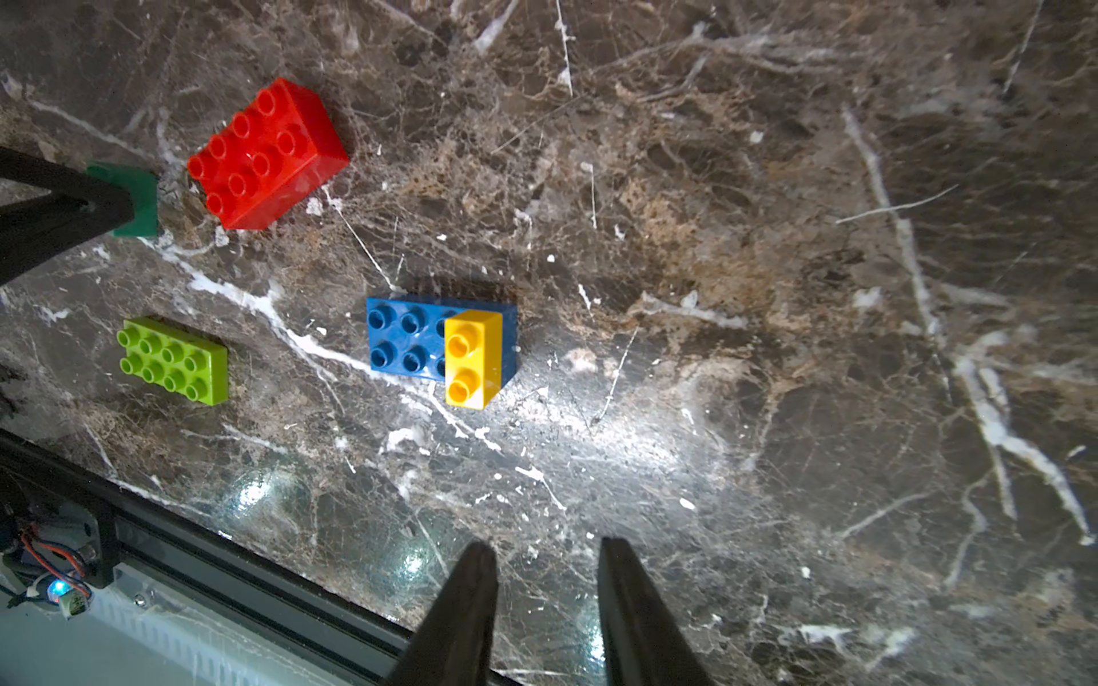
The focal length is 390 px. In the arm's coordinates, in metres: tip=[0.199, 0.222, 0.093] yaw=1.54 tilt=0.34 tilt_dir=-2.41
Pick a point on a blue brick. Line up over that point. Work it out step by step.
Blue brick: pixel (406, 322)
Where the gripper would land: (594, 417)
Error right in the picture ≈ -0.079 m
Error up in the picture ≈ 0.041 m
Picture right, in the arm's axes = (cos(yaw), sin(yaw)) = (cos(1.54), sin(1.54)) = (0.031, 1.000)
Picture up, in the arm's axes = (-sin(yaw), cos(yaw)) = (-1.000, 0.031)
Move = error right * picture right + error up * picture up = -0.079 * (0.031, 1.000) + 0.041 * (-1.000, 0.031) = (-0.043, -0.078) m
Goal = tip + move = (0.199, 0.222) + (-0.043, -0.078) = (0.156, 0.144) m
Distance to move = sqrt((-0.043)^2 + (-0.078)^2) = 0.089 m
Lined up before the move (within 0.02 m)? 0.089 >= 0.02, so no
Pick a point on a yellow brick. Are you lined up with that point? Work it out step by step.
Yellow brick: pixel (474, 330)
Where the gripper would land: (594, 417)
Error right in the picture ≈ -0.040 m
Error up in the picture ≈ 0.043 m
Picture right, in the arm's axes = (cos(yaw), sin(yaw)) = (cos(1.54), sin(1.54)) = (0.031, 1.000)
Picture up, in the arm's axes = (-sin(yaw), cos(yaw)) = (-1.000, 0.031)
Move = error right * picture right + error up * picture up = -0.040 * (0.031, 1.000) + 0.043 * (-1.000, 0.031) = (-0.044, -0.039) m
Goal = tip + move = (0.199, 0.222) + (-0.044, -0.039) = (0.155, 0.183) m
Distance to move = sqrt((-0.044)^2 + (-0.039)^2) = 0.059 m
Lined up (within 0.02 m)? 0.059 >= 0.02, so no
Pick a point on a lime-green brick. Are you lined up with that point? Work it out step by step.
Lime-green brick: pixel (169, 358)
Where the gripper would land: (594, 417)
Error right in the picture ≈ -0.240 m
Error up in the picture ≈ 0.013 m
Picture right, in the arm's axes = (cos(yaw), sin(yaw)) = (cos(1.54), sin(1.54)) = (0.031, 1.000)
Picture up, in the arm's axes = (-sin(yaw), cos(yaw)) = (-1.000, 0.031)
Move = error right * picture right + error up * picture up = -0.240 * (0.031, 1.000) + 0.013 * (-1.000, 0.031) = (-0.020, -0.240) m
Goal = tip + move = (0.199, 0.222) + (-0.020, -0.240) = (0.179, -0.018) m
Distance to move = sqrt((-0.020)^2 + (-0.240)^2) = 0.241 m
Lined up (within 0.02 m)? 0.241 >= 0.02, so no
